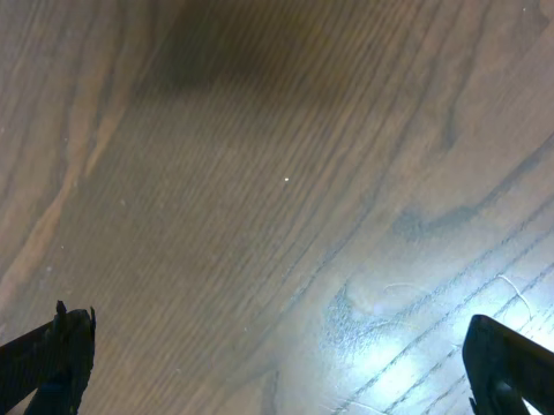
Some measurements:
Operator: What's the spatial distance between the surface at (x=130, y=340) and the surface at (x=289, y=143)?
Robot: 179 millimetres
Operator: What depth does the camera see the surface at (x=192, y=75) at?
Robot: 233 millimetres
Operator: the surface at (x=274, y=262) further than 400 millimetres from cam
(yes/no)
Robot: no
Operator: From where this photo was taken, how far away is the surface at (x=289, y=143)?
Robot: 228 millimetres
